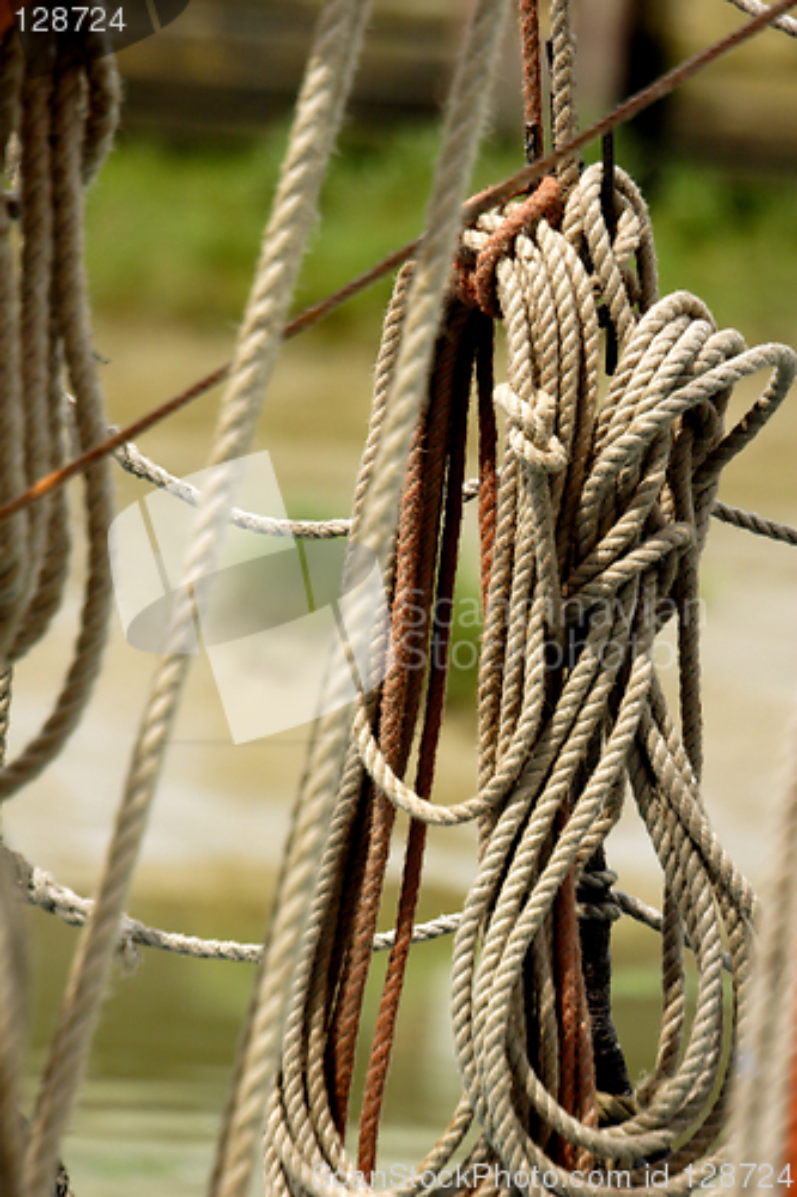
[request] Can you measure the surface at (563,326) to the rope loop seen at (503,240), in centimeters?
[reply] 8.9 centimeters.
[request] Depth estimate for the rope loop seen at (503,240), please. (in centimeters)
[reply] 150.8 centimeters.
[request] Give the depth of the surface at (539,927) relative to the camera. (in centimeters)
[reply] 146.6 centimeters.
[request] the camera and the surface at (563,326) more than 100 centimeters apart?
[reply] Yes.
